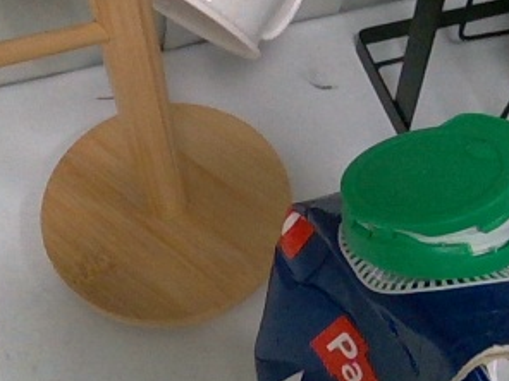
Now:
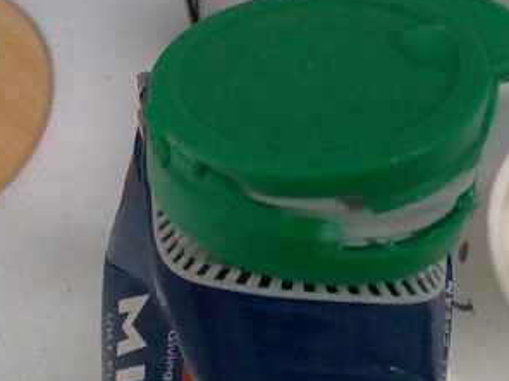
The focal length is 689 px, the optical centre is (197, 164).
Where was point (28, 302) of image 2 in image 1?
hidden
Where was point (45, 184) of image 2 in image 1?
hidden
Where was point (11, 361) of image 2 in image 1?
out of view
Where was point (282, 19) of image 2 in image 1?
moved
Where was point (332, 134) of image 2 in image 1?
moved
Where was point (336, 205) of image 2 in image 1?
moved
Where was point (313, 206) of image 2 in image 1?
moved
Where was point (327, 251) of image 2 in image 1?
moved
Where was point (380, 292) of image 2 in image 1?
on the gripper
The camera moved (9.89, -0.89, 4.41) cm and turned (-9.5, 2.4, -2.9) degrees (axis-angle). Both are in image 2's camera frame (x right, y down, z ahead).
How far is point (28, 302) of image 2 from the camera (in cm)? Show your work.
Match in image 1: hidden, so can't triangulate
Depth ≈ 27.3 cm
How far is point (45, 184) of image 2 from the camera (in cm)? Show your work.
Match in image 1: hidden, so can't triangulate
Depth ≈ 29.4 cm
